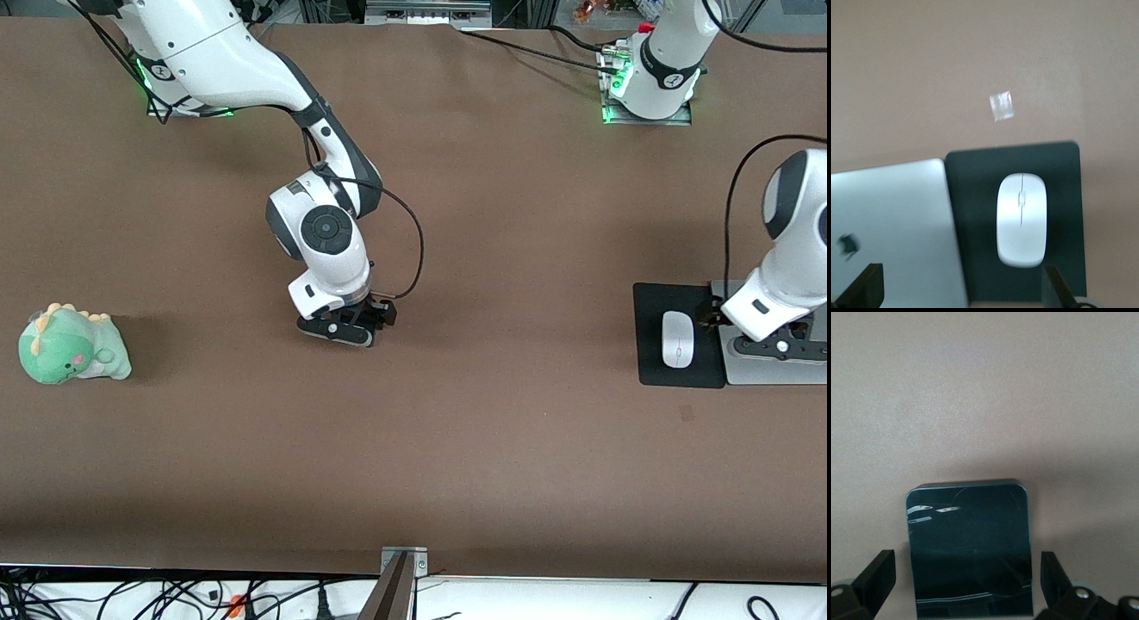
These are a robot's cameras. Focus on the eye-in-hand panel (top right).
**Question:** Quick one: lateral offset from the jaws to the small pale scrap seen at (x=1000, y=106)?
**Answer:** Looks like 34mm right.

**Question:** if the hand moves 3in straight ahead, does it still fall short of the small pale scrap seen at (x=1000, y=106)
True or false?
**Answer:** True

